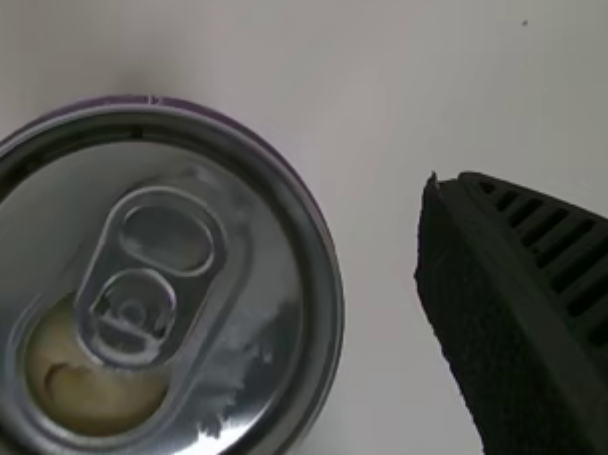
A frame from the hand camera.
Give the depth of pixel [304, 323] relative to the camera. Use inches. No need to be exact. Pixel [304, 323] sits about 4 in away.
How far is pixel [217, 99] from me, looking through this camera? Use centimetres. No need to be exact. 25 cm or so.
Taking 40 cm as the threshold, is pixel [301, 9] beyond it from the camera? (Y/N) N
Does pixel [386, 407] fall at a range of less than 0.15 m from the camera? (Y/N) N
